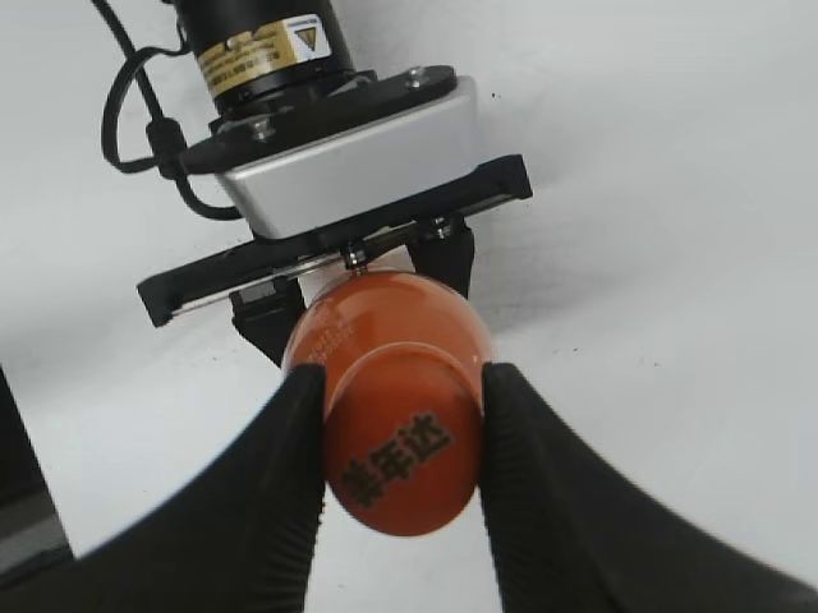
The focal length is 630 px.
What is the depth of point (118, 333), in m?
0.337
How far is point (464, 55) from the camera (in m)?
0.347
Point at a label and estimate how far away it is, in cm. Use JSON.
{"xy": [279, 45], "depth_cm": 21.9}
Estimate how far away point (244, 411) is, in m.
0.343
